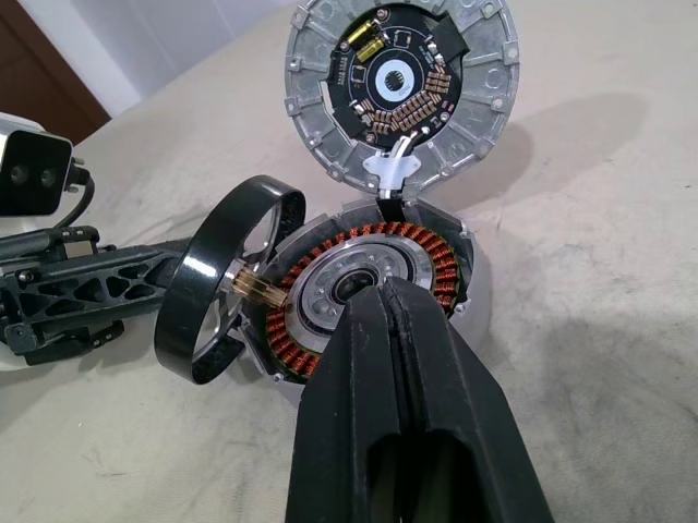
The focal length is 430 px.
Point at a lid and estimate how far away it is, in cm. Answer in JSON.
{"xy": [400, 87], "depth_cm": 16.0}
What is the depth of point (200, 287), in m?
0.133
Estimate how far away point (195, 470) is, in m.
0.164
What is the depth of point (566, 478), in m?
0.113
